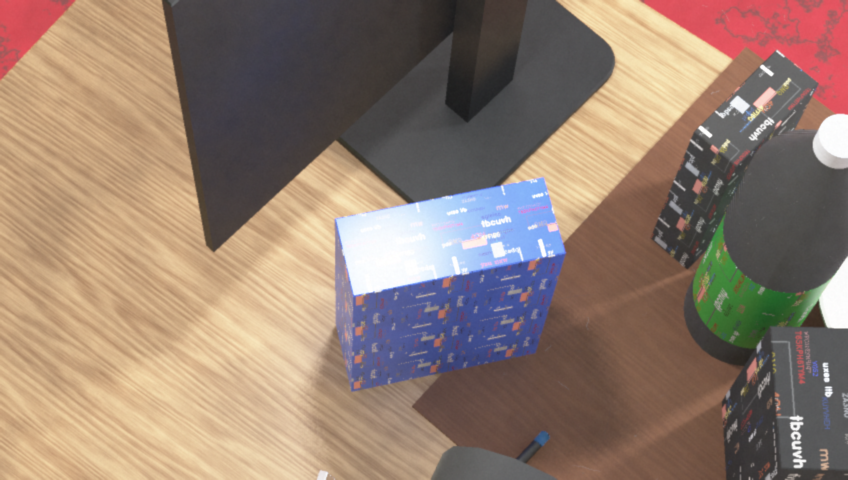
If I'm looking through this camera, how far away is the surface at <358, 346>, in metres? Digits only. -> 1.25
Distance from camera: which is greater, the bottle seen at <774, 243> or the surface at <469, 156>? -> surface at <469, 156>
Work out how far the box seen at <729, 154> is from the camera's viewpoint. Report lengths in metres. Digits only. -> 1.23
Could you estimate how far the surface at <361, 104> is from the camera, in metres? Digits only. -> 1.29
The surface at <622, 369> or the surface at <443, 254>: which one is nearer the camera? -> surface at <443, 254>
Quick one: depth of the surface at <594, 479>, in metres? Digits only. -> 1.33
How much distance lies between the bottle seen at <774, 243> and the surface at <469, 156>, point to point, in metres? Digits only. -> 0.33
